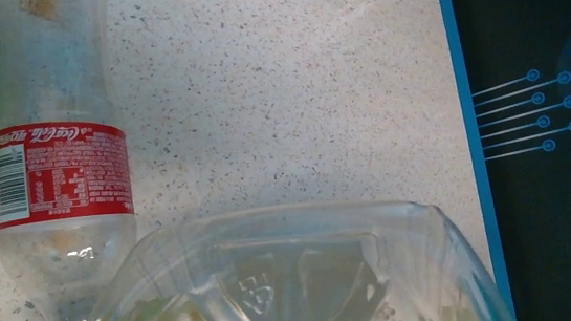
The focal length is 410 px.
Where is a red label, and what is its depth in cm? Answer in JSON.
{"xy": [57, 170], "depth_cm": 18.4}
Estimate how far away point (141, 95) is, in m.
0.282
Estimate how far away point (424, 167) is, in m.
0.523
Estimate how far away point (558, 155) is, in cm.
59.7
